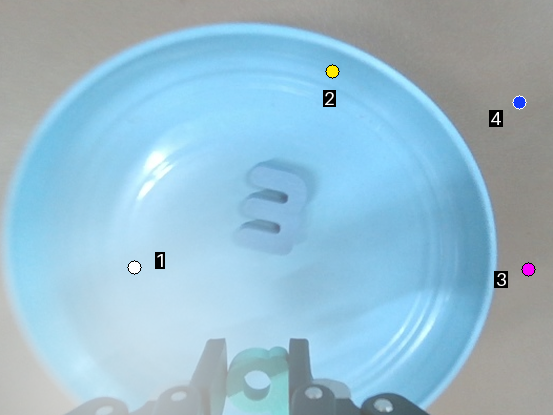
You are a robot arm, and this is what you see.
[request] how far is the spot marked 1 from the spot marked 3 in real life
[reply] Just about 0.181 metres.
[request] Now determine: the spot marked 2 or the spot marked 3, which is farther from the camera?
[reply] The spot marked 3, by depth.
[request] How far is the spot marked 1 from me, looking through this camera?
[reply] Roughly 0.184 metres from the viewpoint.
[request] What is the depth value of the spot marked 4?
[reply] 0.163 metres, roughly.
